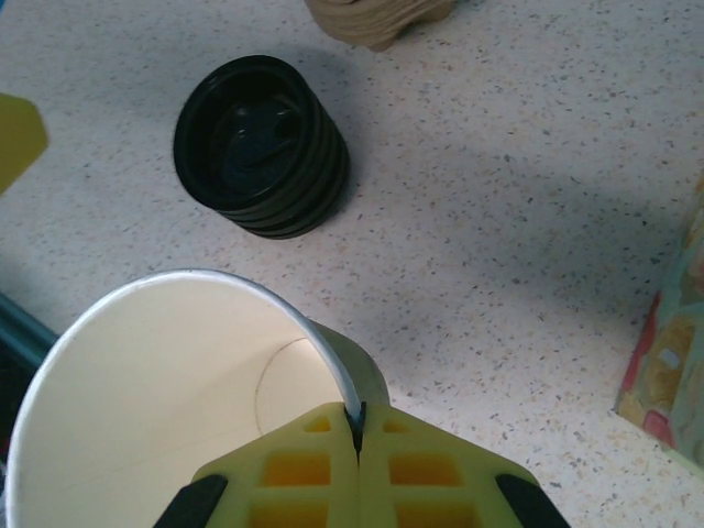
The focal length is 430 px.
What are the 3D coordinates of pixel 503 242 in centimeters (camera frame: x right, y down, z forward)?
(8.8, -1.5, 25.3)

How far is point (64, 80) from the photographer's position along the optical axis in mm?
391

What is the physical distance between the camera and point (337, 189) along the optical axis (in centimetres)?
26.0

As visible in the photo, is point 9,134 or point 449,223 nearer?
point 9,134

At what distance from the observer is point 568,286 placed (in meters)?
0.239

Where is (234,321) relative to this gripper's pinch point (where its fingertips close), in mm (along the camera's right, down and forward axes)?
(-39, -18, 42)

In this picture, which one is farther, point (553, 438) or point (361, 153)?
point (361, 153)

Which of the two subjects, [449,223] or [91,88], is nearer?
[449,223]

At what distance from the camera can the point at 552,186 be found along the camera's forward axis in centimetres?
24.9

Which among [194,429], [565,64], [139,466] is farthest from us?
[565,64]

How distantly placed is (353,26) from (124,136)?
0.743 ft

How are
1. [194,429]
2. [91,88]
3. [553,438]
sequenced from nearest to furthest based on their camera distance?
[194,429], [553,438], [91,88]

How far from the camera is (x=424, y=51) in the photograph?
11.24 inches

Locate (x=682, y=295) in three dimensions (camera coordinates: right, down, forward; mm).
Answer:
(144, 12, 187)

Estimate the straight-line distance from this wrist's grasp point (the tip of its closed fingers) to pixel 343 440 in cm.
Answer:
2.1

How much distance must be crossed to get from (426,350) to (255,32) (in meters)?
0.271

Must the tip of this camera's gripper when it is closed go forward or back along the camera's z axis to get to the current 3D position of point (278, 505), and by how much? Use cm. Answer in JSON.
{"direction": "back", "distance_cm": 3.6}

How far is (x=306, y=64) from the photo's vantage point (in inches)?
12.31

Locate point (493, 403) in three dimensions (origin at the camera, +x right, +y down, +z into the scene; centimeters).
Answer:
(7.9, 7.6, 24.2)

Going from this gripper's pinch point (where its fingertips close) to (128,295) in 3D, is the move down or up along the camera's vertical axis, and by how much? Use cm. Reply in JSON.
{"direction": "up", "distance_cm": 2.8}

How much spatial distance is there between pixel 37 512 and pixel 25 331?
327mm

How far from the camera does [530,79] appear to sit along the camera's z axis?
0.856 feet

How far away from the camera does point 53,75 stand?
0.398 metres

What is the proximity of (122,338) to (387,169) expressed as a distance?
20.5cm

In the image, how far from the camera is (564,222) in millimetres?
244

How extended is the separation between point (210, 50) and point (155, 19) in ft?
0.236

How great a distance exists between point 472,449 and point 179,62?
1.249 ft
